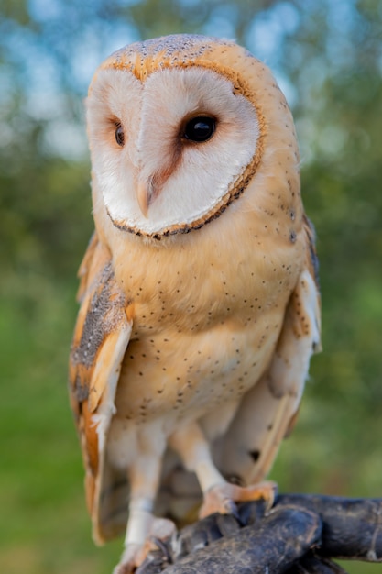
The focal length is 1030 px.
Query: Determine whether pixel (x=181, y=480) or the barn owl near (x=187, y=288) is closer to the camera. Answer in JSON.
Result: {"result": "barn owl near (x=187, y=288)"}
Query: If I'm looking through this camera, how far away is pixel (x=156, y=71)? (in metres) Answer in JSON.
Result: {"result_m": 0.51}
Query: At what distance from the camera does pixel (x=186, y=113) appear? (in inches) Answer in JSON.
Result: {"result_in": 20}
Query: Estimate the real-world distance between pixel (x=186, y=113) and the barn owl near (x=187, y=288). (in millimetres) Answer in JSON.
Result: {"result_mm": 98}
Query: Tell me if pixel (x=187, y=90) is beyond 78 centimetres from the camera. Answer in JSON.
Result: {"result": false}
